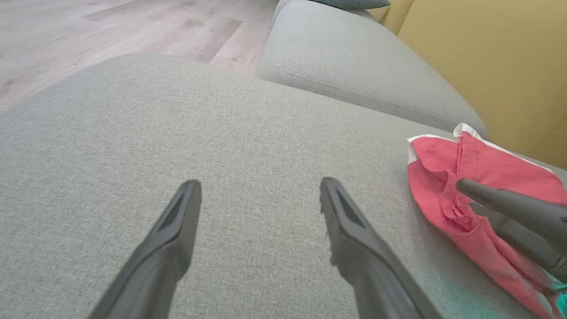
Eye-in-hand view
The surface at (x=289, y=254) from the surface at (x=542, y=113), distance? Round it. That's roughly 73 cm.
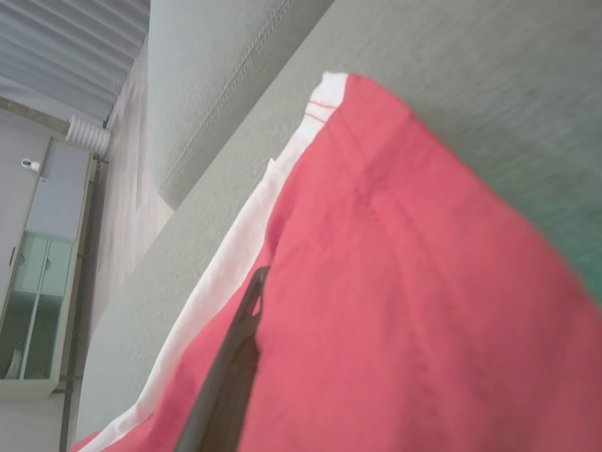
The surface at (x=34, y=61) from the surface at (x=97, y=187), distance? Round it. That's roughly 145 cm.
